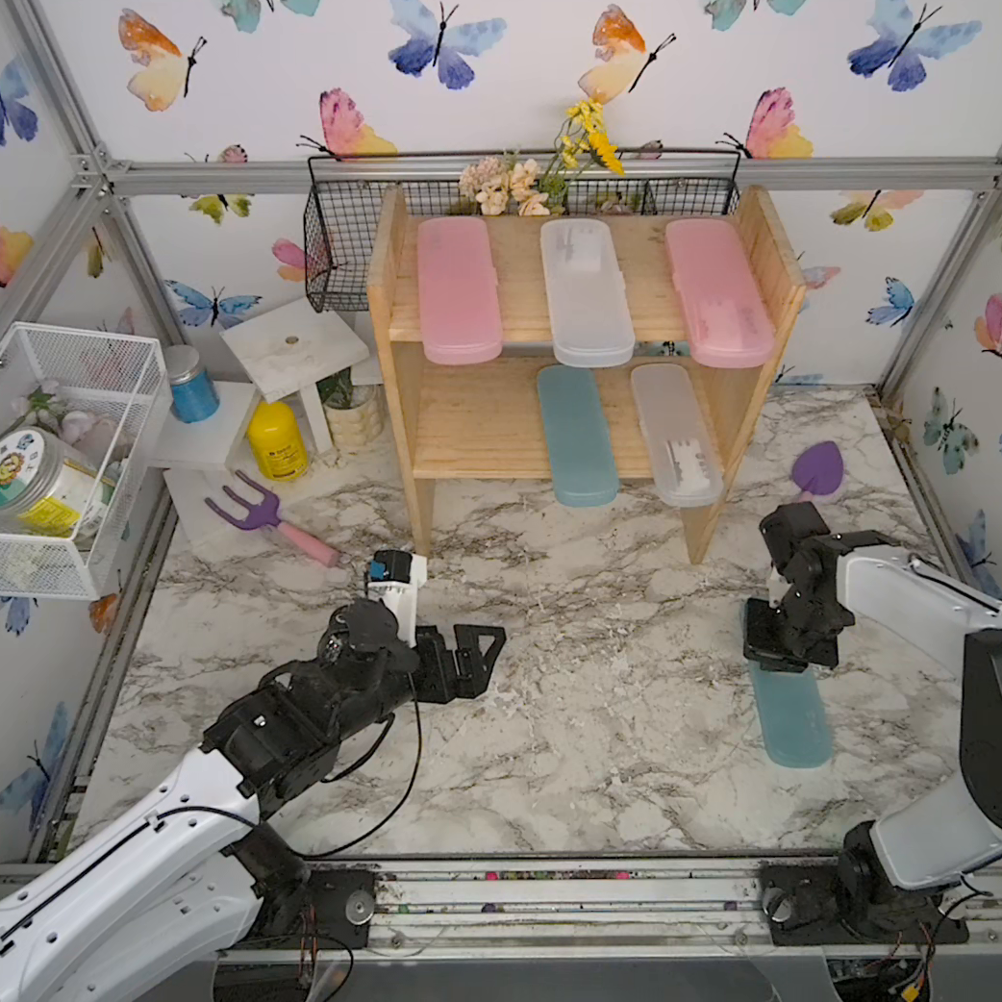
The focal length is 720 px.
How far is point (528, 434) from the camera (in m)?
0.896
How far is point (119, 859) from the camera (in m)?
0.472
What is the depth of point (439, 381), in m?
0.954
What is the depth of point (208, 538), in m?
1.047
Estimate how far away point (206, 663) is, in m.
0.928
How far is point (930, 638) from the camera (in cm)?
56.6
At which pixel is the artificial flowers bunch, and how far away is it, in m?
(496, 187), 0.839 m
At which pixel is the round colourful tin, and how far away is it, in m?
(22, 467), 0.644 m
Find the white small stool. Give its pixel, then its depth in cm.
(291, 348), 97.3 cm
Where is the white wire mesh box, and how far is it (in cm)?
(32, 488), 63.4 cm
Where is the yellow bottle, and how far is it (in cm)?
(276, 445), 103.5 cm
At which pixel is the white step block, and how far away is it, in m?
(191, 456), 0.967 m
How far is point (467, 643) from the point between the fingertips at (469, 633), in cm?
9.9
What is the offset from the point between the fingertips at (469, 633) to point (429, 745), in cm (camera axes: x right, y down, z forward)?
-5.3, 15.5, 8.7
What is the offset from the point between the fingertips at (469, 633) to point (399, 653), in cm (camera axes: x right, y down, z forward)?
-4.8, -2.7, -18.3
